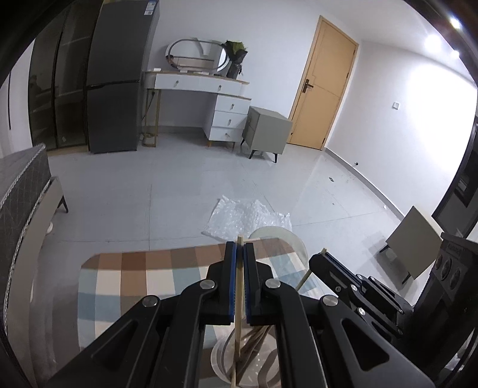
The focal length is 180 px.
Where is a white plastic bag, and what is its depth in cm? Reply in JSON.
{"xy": [231, 218], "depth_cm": 105.8}
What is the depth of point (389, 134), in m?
1.745
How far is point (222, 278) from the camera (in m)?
0.081
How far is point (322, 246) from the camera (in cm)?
106.0
